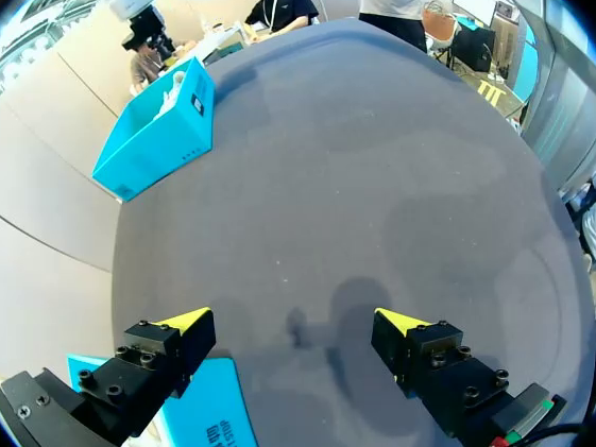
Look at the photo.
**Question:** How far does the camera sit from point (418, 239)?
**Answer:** About 10.3 inches

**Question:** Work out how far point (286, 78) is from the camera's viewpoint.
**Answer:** About 20.0 inches

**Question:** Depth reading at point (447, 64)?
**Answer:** About 53.0 inches

